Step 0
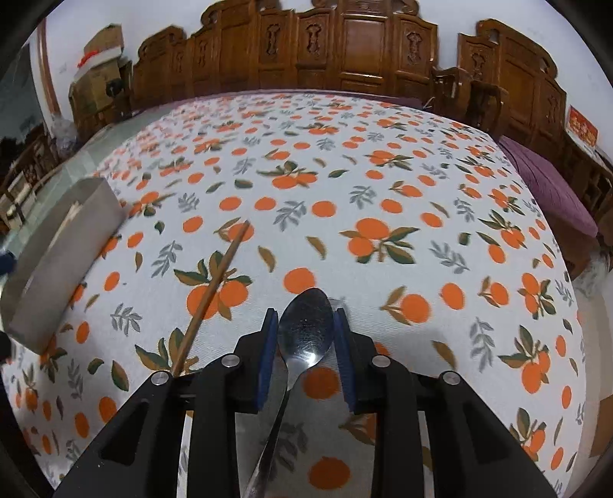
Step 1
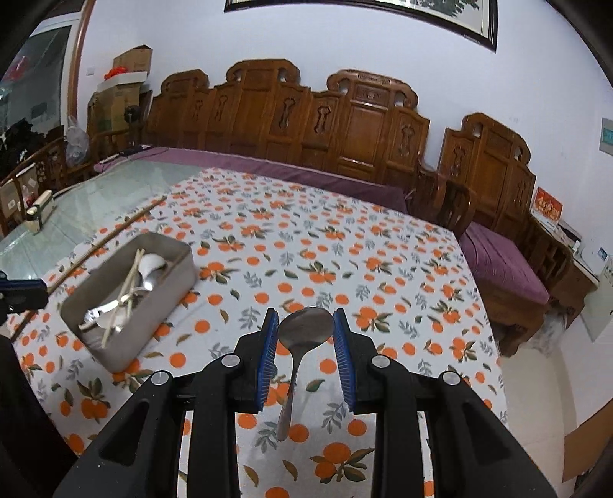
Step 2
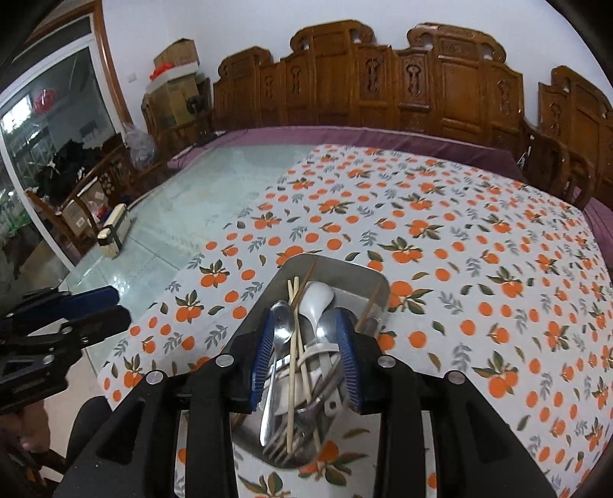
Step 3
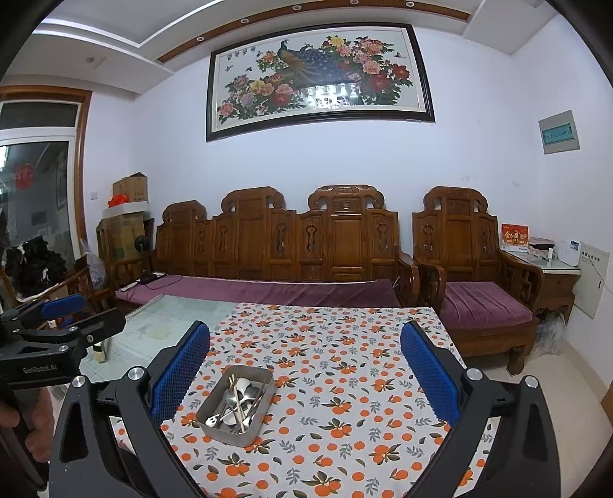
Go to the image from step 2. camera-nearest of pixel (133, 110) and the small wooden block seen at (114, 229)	The small wooden block seen at (114, 229).
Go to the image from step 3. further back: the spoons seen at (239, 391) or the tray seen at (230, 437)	The spoons.
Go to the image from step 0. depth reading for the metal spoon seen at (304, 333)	11.4 centimetres.
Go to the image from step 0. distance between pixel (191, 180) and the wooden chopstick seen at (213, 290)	16.1 centimetres.
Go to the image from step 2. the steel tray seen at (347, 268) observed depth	25.4 centimetres.
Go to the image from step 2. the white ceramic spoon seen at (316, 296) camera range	26.1 centimetres.
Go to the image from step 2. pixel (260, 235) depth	39.9 centimetres.
